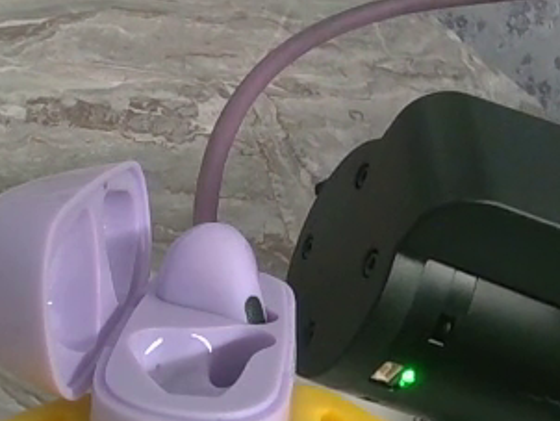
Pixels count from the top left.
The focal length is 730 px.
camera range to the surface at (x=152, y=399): 6.8 cm
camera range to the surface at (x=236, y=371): 8.4 cm
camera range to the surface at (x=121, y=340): 7.8 cm
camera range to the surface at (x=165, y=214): 41.8 cm
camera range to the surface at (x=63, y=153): 41.6 cm
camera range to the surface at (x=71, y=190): 7.7 cm
